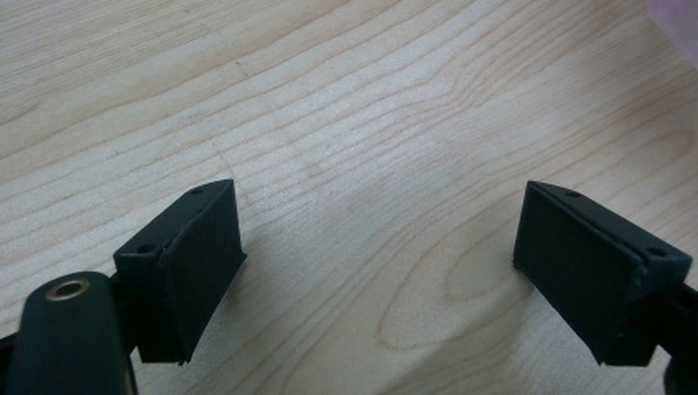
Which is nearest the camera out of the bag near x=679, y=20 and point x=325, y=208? Point x=325, y=208.
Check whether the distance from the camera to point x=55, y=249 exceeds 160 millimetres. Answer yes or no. No.
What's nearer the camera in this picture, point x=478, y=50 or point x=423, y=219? Point x=423, y=219.
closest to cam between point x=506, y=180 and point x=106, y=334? Point x=106, y=334.
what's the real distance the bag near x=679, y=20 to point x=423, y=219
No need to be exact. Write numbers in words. One hundred forty-two millimetres.
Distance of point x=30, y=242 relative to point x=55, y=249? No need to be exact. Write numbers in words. Eight millimetres.
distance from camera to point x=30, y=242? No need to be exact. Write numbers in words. One hundred four millimetres.
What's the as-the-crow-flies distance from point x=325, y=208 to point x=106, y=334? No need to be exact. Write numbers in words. Sixty-seven millimetres.
